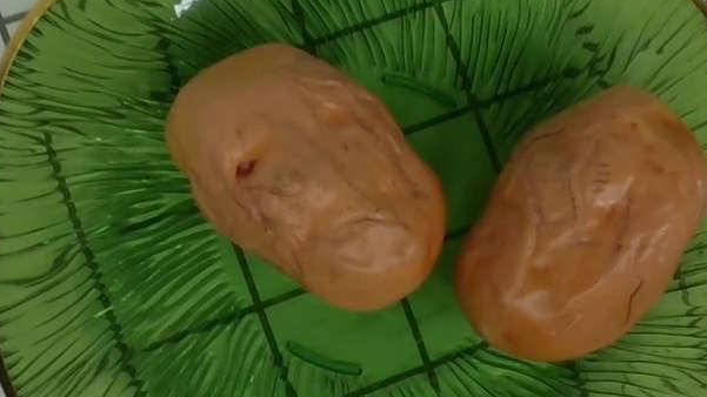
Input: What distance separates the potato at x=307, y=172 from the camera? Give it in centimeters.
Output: That's 30.2 cm.
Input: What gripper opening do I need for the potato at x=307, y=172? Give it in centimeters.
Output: It's about 6.0 cm across.
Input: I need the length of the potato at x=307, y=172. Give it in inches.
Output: Approximately 3.6 in.
